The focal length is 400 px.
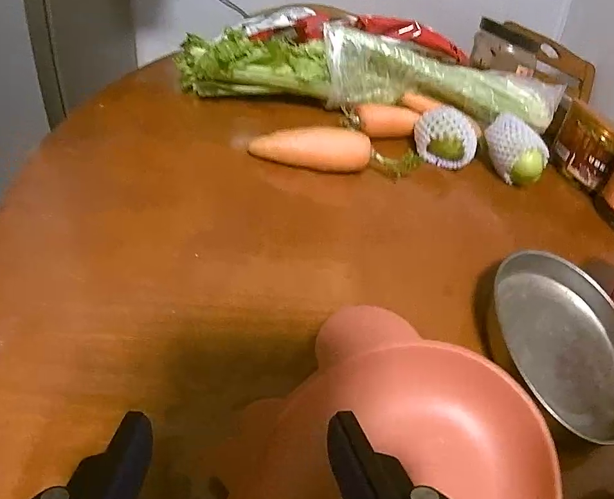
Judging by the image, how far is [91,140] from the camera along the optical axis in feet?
0.957

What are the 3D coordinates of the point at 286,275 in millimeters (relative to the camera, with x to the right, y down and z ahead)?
(-11, 14, 213)

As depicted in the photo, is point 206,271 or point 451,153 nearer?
point 206,271

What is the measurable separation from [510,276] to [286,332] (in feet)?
0.512

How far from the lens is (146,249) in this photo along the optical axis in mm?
210

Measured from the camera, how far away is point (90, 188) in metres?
0.244

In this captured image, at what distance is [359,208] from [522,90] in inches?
11.40

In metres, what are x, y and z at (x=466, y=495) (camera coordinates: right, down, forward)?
(0.072, 0.098, 0.133)

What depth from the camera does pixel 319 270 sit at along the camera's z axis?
0.220m

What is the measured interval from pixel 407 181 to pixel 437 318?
0.438 feet

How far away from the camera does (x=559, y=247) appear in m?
0.298

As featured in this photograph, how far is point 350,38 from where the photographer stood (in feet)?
1.071

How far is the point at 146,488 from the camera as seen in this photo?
0.121 metres

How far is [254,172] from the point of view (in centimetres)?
28.0

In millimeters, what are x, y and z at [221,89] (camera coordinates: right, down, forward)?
(-77, -159, 358)

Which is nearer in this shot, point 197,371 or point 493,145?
point 197,371

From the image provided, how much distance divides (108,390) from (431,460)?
0.142m

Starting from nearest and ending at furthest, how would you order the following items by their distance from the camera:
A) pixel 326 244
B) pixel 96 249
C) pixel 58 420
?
1. pixel 58 420
2. pixel 96 249
3. pixel 326 244

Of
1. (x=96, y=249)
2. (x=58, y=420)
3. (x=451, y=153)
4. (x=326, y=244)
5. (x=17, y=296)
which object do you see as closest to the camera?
(x=58, y=420)

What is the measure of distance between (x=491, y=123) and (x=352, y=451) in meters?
0.374

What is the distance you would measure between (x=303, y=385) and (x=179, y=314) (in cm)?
7.8

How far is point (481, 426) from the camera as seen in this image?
14.9cm

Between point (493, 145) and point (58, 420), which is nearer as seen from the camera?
point (58, 420)
